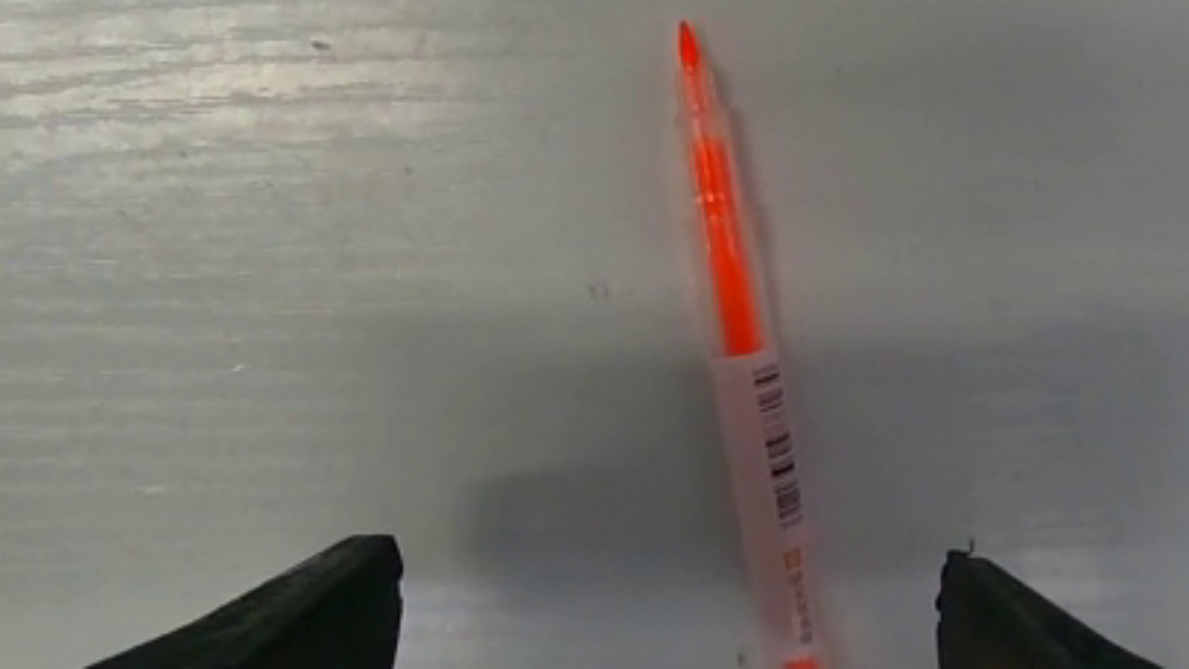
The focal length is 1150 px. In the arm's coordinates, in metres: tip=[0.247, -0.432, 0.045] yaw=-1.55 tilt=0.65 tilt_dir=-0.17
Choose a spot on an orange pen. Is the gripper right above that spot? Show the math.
Orange pen: pixel (749, 378)
Spot straight below the gripper: (643, 515)
Error right in the image ~ 0.014 m
Error up in the image ~ 0.022 m
Image right, in the arm's axes = (cos(yaw), sin(yaw)) = (cos(-1.55), sin(-1.55)) = (0.021, -1.000)
Image up, in the arm's axes = (-sin(yaw), cos(yaw)) = (1.000, 0.021)
Move = error right * image right + error up * image up = 0.014 * (0.021, -1.000) + 0.022 * (1.000, 0.021) = (0.022, -0.014) m
Goal = tip + move = (0.247, -0.432) + (0.022, -0.014) = (0.269, -0.446) m
Length of the move = sqrt(0.022**2 + (-0.014)**2) = 0.026 m
Lined up (within 0.02 m)? 0.026 >= 0.02, so no
